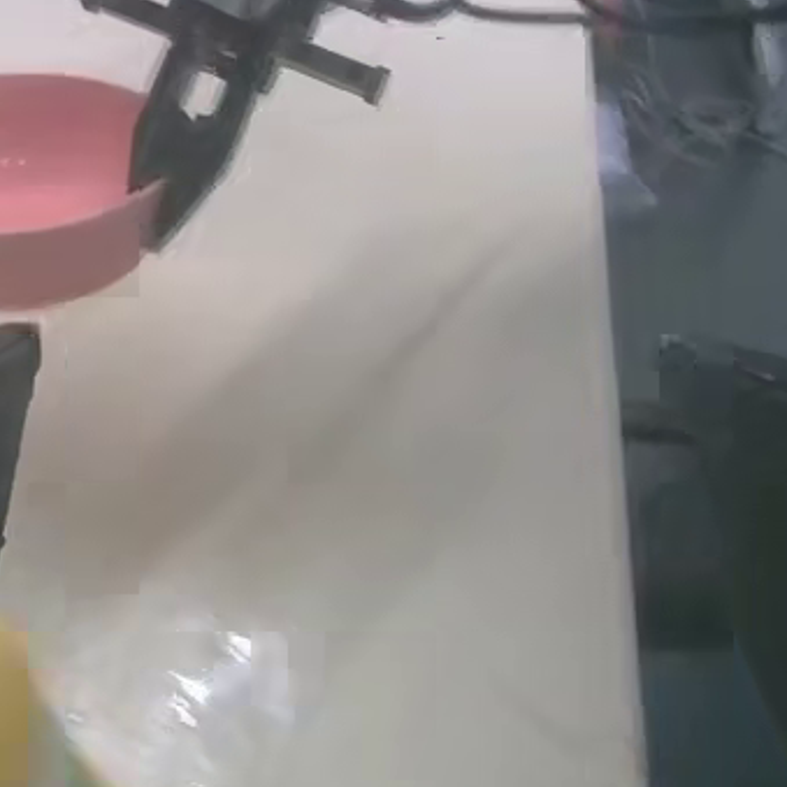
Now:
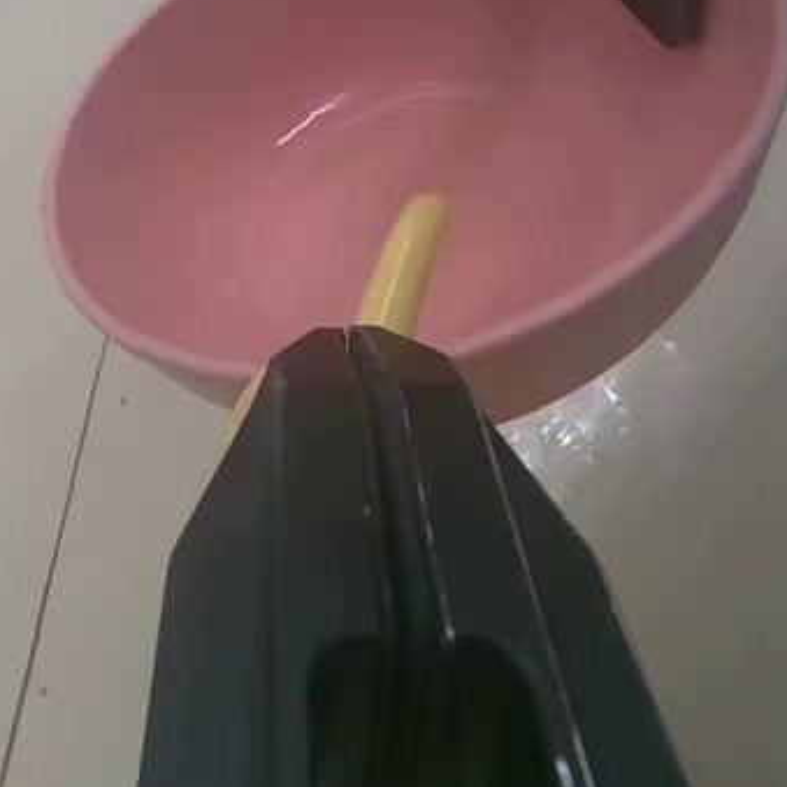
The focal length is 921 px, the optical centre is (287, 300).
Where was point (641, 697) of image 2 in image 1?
on the gripper
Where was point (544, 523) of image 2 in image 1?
on the gripper
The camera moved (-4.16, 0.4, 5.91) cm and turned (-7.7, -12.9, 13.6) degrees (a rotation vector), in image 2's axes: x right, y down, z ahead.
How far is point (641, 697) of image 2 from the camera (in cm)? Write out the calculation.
In image 1: it moves with the camera, so can't triangulate
Depth by eye ≈ 5.7 cm
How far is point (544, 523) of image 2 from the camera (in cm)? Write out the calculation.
In image 1: it moves with the camera, so can't triangulate
Depth by eye ≈ 6.5 cm
